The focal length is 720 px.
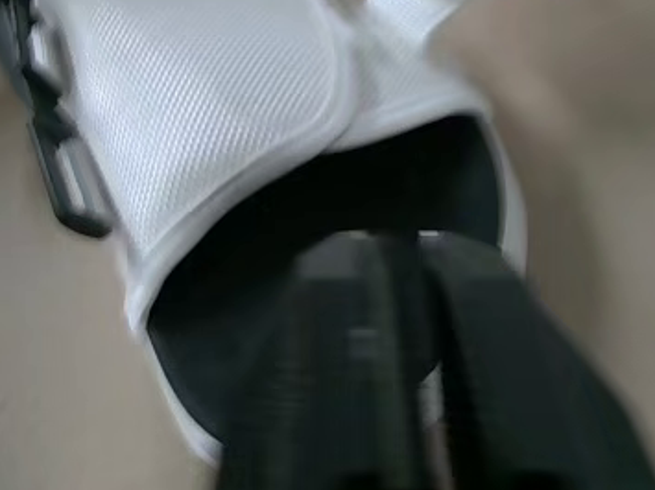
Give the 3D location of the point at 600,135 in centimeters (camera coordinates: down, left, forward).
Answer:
(-2.9, -7.2, 18.9)

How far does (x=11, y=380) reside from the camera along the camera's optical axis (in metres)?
0.193

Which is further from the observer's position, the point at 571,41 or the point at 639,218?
the point at 571,41

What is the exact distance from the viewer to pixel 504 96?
20.8cm

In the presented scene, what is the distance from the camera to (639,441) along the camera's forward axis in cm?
6.4

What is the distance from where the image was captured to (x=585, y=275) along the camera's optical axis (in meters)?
0.163

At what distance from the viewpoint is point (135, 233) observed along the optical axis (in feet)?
0.496

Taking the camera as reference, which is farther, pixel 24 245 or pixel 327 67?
pixel 24 245

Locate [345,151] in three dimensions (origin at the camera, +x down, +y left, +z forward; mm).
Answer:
(-22, -4, 166)

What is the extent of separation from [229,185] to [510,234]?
0.202 ft

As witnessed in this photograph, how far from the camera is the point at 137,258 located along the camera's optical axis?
151 mm

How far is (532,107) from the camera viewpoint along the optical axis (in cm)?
20.3

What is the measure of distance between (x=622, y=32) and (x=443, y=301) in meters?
0.173

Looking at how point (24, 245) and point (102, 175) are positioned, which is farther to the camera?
point (24, 245)

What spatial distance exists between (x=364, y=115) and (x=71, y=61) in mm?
83

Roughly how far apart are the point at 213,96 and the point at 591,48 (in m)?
0.122

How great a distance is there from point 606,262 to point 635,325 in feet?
0.056

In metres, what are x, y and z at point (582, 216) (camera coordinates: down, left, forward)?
(-0.007, -0.061, 0.174)

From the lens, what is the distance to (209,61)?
0.518 ft

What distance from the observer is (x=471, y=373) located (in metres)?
0.066

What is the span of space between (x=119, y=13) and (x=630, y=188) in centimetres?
13.3
